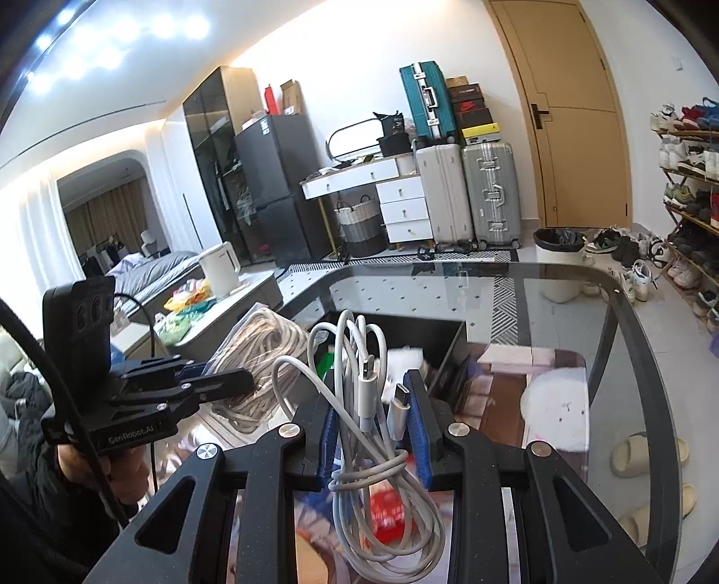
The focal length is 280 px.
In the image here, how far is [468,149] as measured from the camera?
1.492m

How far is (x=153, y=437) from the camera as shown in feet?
0.344

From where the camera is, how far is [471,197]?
1654 mm

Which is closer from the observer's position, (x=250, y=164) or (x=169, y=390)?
(x=169, y=390)

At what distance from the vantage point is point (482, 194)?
159.3 cm

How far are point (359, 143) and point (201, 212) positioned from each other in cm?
207.9

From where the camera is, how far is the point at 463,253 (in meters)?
1.811

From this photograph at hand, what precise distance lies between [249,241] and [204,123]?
153.5cm

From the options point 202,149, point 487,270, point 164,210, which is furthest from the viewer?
point 164,210

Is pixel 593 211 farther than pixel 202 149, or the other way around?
pixel 202 149

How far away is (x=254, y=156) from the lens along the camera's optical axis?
2.033 metres

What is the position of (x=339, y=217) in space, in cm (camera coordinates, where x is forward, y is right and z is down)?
(214.2, -27.2, -75.7)

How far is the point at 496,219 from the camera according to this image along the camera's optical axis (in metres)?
1.636

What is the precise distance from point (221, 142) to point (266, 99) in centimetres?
66.0

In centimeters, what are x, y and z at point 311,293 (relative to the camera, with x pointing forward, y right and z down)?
(66.5, -15.1, -4.4)

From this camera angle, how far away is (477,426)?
0.233m

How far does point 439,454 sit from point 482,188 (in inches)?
73.19
